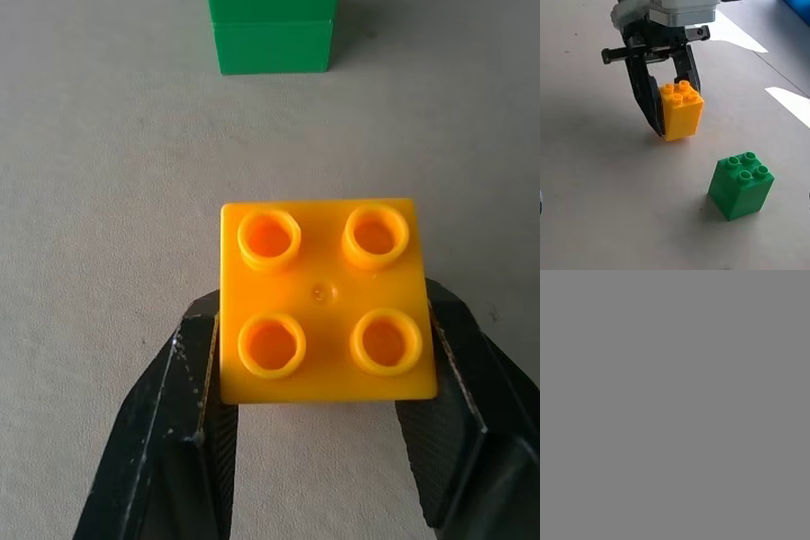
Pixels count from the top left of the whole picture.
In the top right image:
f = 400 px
The estimated width of the cubes at x=739, y=185 is two inches.
The range from the camera to the cubes at x=739, y=185 is eleven inches.
